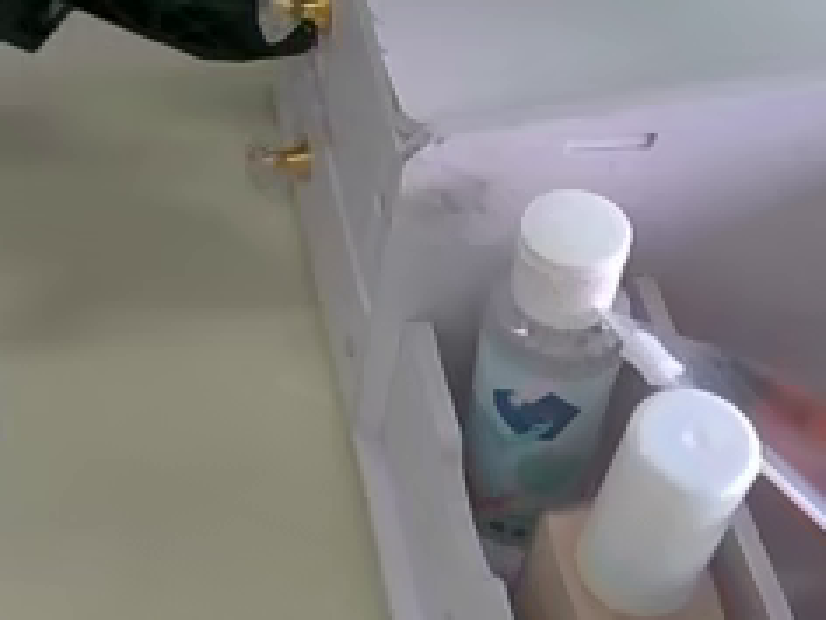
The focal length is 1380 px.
Compute the depth of the white cap seen at <684, 471> in camera coordinates. Report lengths in centimeters.
Answer:
Somewhere near 24 cm.
How wide does the hand have to open to take the white cap seen at <684, 471> (centimeters)?
Answer:
That'd be about 2 cm.
